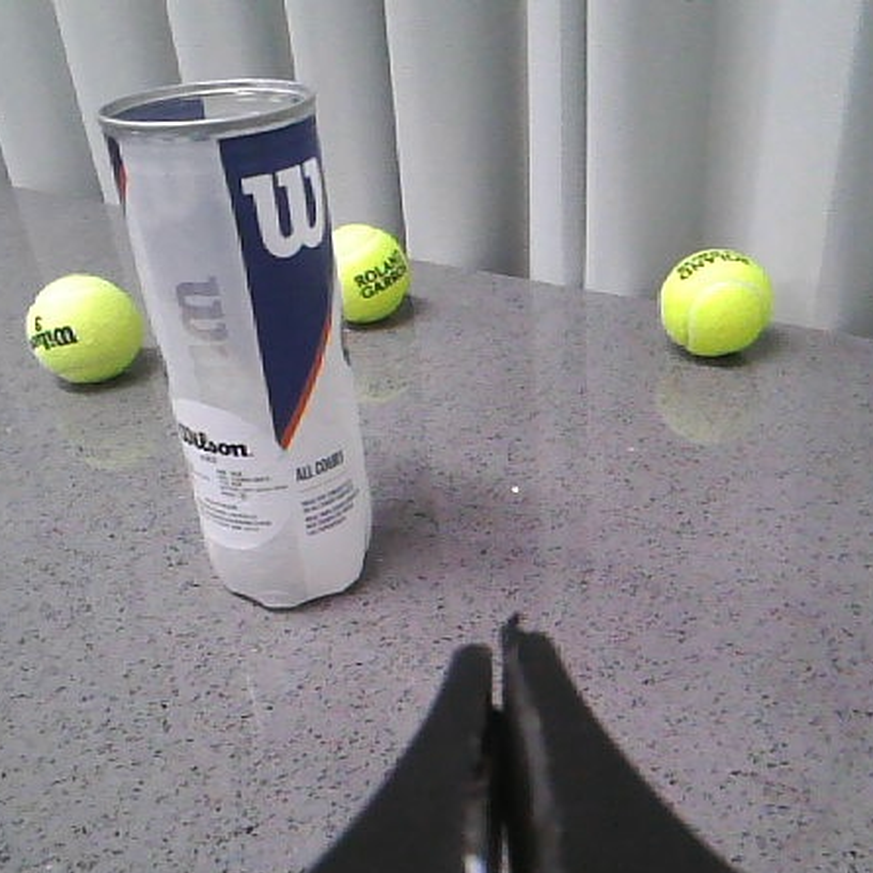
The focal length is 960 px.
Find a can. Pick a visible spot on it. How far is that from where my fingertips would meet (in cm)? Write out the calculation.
Where the fingertips would meet: at (510, 713), depth ≈ 11.7 cm
Can: at (214, 157), depth ≈ 30.8 cm
Ahead = object depth - fingertip depth = 30.8 - 11.7 = 19.1 cm
Right of the fingertips ≈ -8.9 cm
Down from the fingertips ≈ -12.4 cm
Straight-line distance = sqrt(ahead^2 + right^2 + down^2) = sqrt(19.1^2 + (-8.9)^2 + (-12.4)^2) = 24.4 cm
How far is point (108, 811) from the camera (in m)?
0.337
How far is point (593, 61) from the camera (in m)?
0.648
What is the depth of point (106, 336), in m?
0.598
